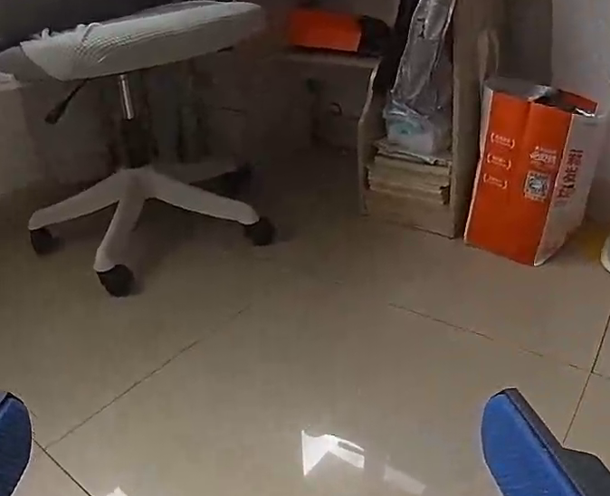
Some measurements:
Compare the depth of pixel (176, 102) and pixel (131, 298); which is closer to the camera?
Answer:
Pixel (131, 298)
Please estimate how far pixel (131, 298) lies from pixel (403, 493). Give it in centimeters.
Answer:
Approximately 63.7cm
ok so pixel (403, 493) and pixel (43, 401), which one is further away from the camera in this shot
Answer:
Pixel (43, 401)
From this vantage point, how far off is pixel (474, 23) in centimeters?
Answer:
Approximately 98.9cm
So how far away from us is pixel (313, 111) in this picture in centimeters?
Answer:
Approximately 164.7cm
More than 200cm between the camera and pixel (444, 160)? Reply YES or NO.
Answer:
NO
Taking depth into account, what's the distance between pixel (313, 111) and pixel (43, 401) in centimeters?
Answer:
Approximately 116.4cm
